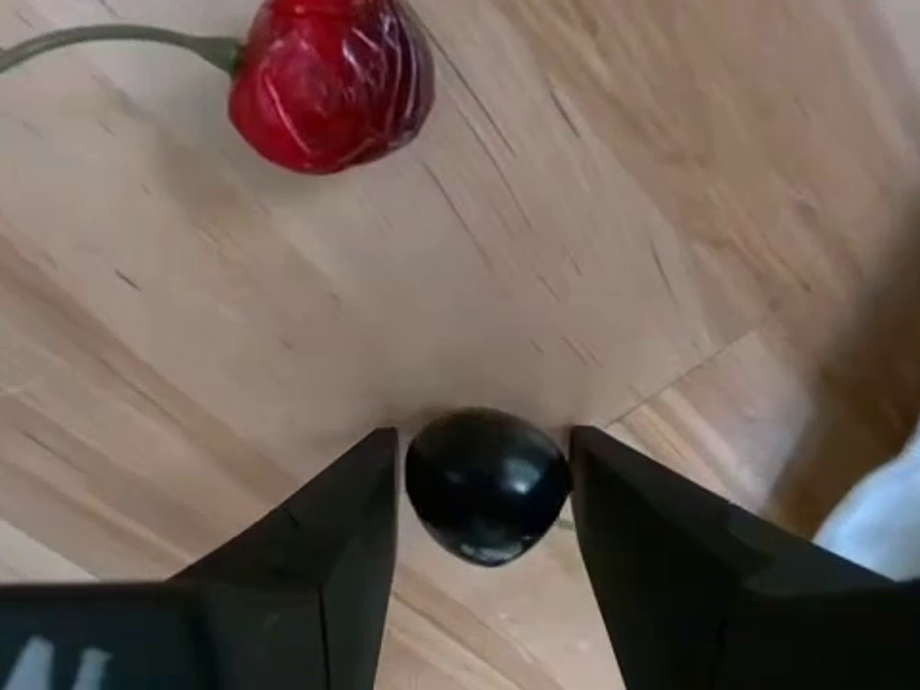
With the small dark round berry at 483,483 as the reference, the stalk at 213,50 lies to the left in the picture.
Vertical direction of the small dark round berry at 483,483 from the stalk at 213,50 in the frame: down
